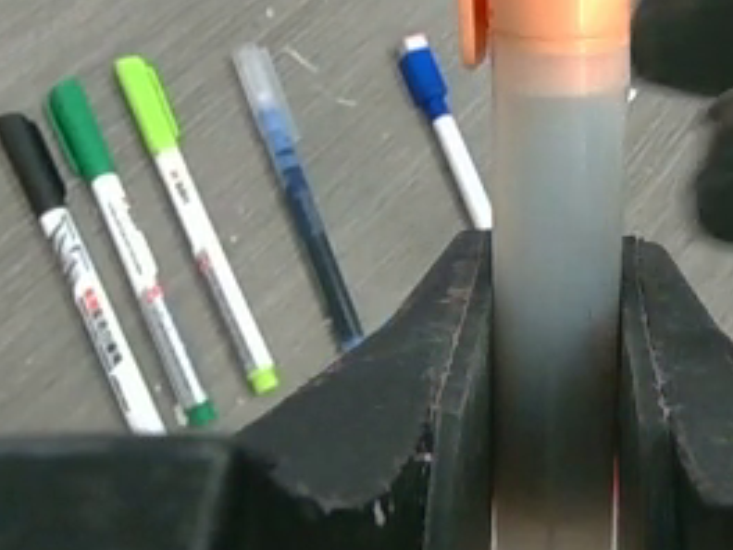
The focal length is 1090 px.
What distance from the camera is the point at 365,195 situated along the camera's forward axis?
459 millimetres

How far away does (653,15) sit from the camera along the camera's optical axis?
140mm

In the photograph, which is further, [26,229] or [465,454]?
[26,229]

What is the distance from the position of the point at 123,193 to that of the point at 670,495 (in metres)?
0.386

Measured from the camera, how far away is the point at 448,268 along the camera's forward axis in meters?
0.129

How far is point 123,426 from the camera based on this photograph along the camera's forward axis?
0.411 metres

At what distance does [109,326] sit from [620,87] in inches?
12.87

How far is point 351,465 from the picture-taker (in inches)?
3.05

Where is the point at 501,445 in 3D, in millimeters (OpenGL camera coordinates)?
(15, -18, -121)

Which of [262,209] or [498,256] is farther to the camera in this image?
[262,209]

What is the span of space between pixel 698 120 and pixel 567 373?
42.5 centimetres

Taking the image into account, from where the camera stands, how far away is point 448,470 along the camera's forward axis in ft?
0.252

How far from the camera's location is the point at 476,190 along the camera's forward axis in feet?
1.514

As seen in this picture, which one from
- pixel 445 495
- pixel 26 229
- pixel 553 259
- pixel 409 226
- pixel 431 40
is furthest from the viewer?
pixel 431 40

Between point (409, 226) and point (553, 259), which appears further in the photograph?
point (409, 226)

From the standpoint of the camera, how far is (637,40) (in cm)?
14.1

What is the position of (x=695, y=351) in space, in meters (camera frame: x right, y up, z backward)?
(0.030, -0.007, -0.099)

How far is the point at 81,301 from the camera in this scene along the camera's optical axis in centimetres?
41.3

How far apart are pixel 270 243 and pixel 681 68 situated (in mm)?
312

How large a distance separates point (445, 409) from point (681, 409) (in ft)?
0.061

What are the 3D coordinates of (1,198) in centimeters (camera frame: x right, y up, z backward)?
(-13.1, 2.9, -42.5)

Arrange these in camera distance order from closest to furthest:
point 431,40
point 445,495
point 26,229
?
1. point 445,495
2. point 26,229
3. point 431,40

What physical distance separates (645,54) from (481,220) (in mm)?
319
